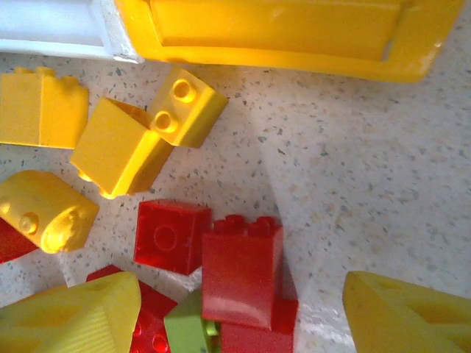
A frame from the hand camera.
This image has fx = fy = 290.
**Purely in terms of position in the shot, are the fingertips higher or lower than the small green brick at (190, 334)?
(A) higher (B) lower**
A

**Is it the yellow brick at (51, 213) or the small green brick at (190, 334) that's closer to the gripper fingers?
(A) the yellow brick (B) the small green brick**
B

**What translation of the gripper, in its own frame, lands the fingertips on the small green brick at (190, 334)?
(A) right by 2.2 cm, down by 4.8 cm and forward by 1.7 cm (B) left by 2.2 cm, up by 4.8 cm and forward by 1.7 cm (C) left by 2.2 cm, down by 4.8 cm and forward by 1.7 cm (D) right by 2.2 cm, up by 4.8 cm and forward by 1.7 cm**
C

